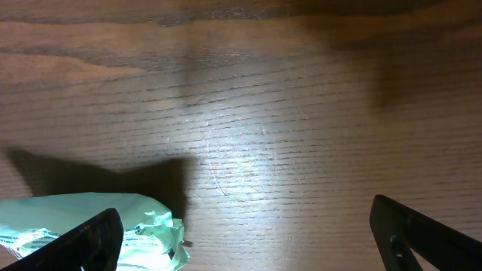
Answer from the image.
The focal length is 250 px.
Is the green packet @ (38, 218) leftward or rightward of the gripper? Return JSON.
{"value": "left"}
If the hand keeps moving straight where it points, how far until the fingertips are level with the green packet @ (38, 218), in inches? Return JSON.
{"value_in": 1.2}
